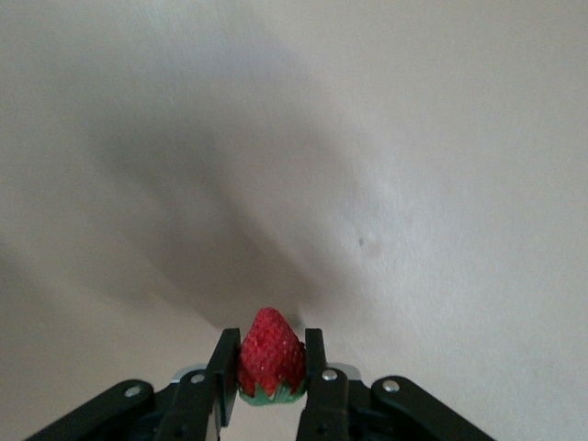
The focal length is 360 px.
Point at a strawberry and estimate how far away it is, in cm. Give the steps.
Location: (271, 356)
Opposite edges: (267, 307), (274, 402)
Size in pixels = √((274 - 267)² + (402 - 307)²) = 95 px
Real size ≈ 3.9 cm
Distance = focal length · real size / size in pixels = 360 · 3.9 / 95 = 14.8 cm
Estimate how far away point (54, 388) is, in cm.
18.6
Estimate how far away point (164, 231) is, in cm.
17.2
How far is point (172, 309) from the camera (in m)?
0.178
